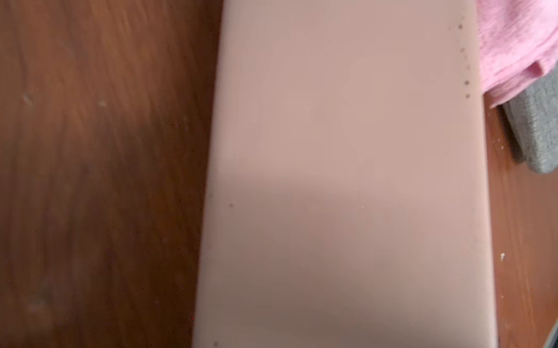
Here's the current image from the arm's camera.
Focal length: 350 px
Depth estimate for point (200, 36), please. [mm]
112 millimetres
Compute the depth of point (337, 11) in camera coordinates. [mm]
95 millimetres
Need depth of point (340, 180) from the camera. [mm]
88 millimetres
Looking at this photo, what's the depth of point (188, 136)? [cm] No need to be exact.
11 centimetres
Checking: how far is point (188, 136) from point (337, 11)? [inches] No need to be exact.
2 inches
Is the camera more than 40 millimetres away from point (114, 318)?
yes
